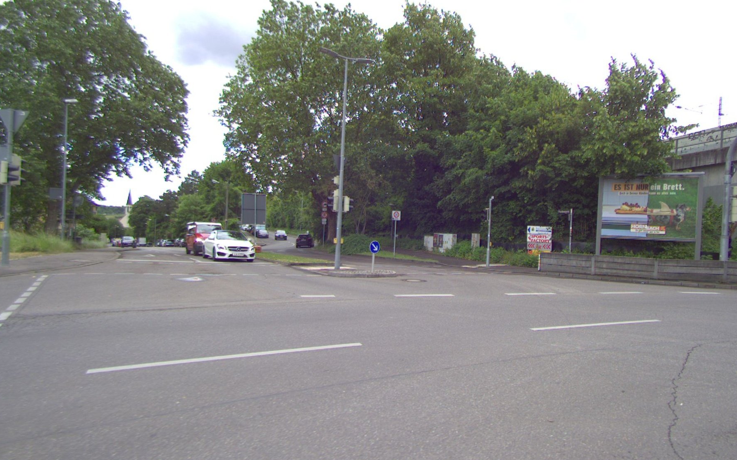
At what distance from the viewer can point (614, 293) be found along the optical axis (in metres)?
10.6

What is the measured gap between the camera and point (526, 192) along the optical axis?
2141 cm

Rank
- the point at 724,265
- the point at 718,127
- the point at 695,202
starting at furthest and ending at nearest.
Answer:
1. the point at 718,127
2. the point at 695,202
3. the point at 724,265

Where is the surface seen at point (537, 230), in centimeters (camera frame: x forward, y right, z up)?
(2120, 885, -2)

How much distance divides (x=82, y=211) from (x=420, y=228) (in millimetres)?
31208

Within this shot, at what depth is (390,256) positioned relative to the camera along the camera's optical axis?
84.4ft

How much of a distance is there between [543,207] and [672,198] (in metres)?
5.56

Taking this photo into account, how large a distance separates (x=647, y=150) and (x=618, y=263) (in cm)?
591

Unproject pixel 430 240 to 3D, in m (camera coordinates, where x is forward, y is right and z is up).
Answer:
(31.05, 4.76, -0.75)

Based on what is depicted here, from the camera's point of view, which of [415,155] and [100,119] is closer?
[100,119]

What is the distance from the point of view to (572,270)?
16.5m

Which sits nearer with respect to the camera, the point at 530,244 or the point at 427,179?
the point at 530,244

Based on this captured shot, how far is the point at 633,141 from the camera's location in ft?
58.5

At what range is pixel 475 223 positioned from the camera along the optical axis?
29.9 meters

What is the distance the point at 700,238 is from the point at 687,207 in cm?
413

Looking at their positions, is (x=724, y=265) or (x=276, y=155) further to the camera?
(x=276, y=155)

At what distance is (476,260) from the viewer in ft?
72.1

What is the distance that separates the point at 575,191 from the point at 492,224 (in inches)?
218

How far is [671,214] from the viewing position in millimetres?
17442

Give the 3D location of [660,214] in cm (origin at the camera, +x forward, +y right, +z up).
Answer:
(1794, 1301, 67)

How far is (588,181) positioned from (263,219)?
65.1 ft

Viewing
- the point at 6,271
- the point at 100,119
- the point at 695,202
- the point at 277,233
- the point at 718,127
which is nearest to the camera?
the point at 6,271

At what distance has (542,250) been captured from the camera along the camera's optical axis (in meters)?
17.8
